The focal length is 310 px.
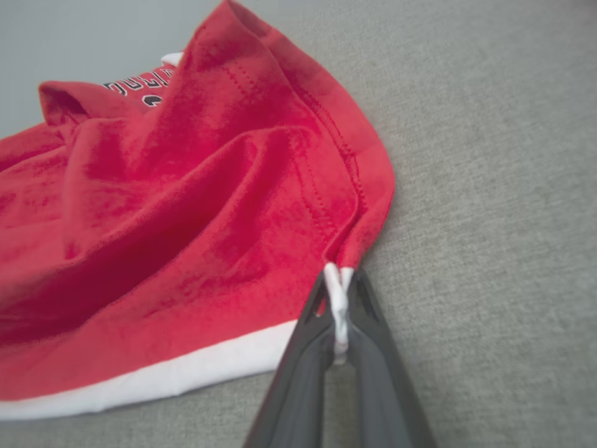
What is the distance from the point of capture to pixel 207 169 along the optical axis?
4.75 inches

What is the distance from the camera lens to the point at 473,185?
88mm

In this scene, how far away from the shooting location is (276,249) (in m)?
0.111

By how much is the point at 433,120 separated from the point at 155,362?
0.437 feet

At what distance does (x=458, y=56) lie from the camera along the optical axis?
12.3cm

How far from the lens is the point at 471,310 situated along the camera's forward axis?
7.1cm

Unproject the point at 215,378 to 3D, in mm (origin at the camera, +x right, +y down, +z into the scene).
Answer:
(-27, 51, 100)

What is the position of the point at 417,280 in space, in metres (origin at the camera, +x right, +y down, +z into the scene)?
(0.033, 0.016, 0.082)

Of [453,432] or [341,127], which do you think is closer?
[453,432]

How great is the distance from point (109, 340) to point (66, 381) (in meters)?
0.024

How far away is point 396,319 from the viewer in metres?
0.080

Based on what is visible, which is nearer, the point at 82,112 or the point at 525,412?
the point at 525,412

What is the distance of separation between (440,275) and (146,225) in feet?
0.347

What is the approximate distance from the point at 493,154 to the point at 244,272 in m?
0.092

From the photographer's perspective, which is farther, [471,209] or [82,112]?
[82,112]

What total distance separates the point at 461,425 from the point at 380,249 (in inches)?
1.98

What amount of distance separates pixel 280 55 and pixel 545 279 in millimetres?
121

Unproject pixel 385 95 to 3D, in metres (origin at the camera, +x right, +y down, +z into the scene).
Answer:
(0.037, -0.055, 0.132)

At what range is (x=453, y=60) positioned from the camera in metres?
0.123

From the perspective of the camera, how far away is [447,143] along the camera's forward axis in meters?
0.101

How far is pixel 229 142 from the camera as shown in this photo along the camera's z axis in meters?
0.121

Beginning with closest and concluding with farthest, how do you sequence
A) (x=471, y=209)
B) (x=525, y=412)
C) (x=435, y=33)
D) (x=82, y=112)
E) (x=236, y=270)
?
(x=525, y=412)
(x=471, y=209)
(x=236, y=270)
(x=435, y=33)
(x=82, y=112)

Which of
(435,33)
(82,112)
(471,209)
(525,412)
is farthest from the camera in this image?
(82,112)
